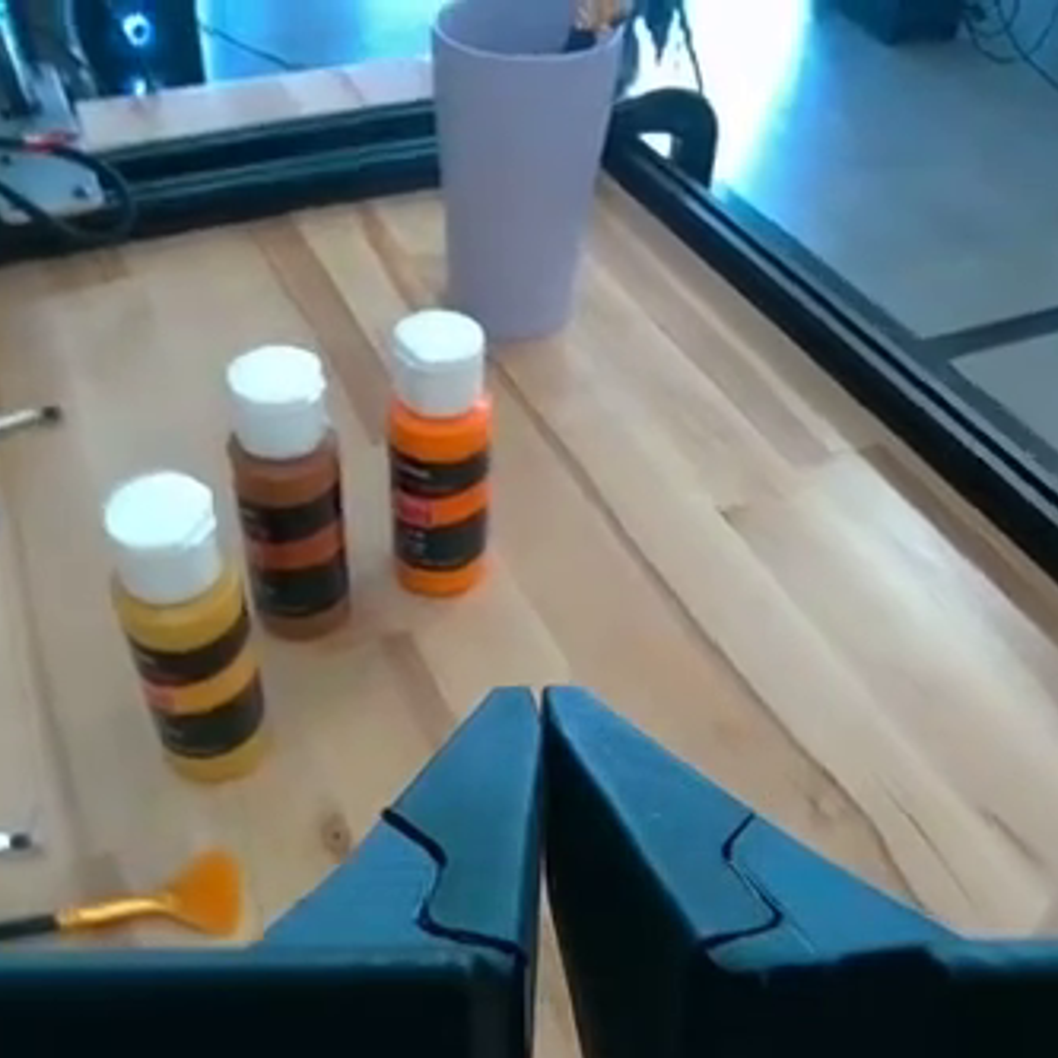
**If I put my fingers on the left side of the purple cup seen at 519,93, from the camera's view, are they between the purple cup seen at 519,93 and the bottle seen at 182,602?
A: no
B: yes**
B

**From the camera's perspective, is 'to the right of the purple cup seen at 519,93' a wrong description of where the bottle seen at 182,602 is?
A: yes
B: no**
A

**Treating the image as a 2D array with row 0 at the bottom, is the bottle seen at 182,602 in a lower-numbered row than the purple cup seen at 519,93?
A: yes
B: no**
A

